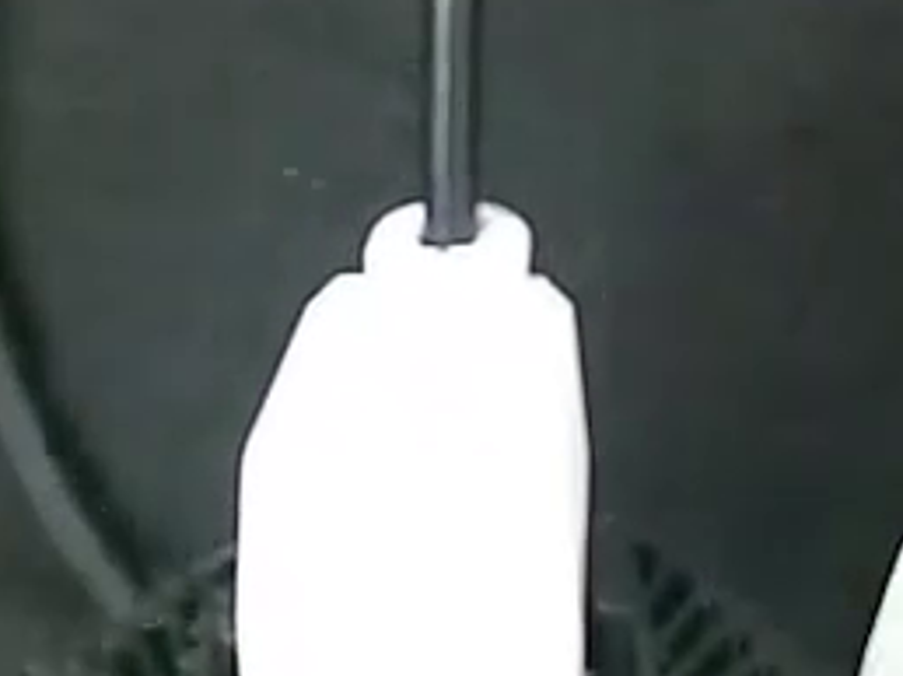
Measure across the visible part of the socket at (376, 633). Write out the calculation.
Physical size ≈ 2.4 cm
Edge pixels: (236, 633), (582, 633)
Size in pixels = 582 − 236 = 346 px
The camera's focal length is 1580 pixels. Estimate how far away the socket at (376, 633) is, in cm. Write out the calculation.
Distance = focal length × physical size / size in pixels = 1580 × 2.4 / 346 = 11.0 cm
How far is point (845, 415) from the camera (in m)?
0.17
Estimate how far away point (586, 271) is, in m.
0.17
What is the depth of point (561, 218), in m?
0.17
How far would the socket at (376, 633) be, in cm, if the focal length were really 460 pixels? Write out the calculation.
Distance = focal length × physical size / size in pixels = 460 × 2.4 / 346 = 3.2 cm
